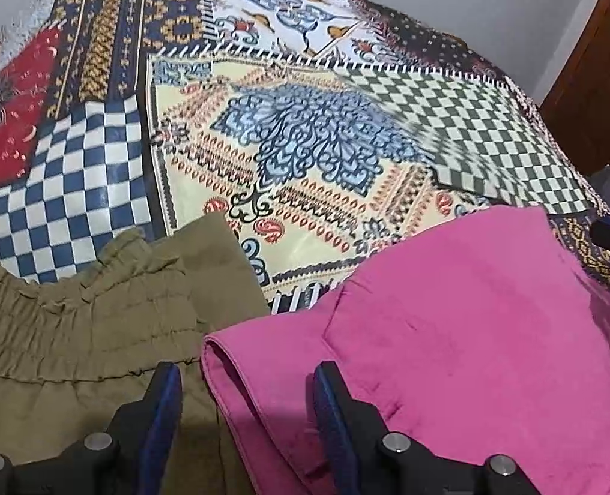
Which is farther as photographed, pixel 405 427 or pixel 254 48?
pixel 254 48

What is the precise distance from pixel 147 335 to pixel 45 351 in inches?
2.16

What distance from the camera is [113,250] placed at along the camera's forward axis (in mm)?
162

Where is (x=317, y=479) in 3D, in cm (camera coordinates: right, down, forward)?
(0.6, 7.1, 9.7)

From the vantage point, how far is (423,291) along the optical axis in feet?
0.55

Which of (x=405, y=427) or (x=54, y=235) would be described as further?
(x=54, y=235)

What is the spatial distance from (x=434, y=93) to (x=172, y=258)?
1.075 feet

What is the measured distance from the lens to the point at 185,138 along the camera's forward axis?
0.22 m

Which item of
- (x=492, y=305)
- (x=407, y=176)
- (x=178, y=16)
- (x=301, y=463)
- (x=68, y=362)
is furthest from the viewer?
(x=178, y=16)

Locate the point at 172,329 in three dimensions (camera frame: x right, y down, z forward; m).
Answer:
(-0.053, 0.033, 0.139)

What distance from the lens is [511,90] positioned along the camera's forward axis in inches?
16.60

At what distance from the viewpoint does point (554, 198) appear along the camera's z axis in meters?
0.32

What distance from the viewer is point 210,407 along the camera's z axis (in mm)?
123

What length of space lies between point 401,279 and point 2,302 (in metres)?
0.19

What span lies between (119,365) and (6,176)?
0.585 ft

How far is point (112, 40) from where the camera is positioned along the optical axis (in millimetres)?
261

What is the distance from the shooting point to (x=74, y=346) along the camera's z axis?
0.14m

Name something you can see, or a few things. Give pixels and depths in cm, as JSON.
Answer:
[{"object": "patchwork bedspread", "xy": [307, 145], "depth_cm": 22.0}]
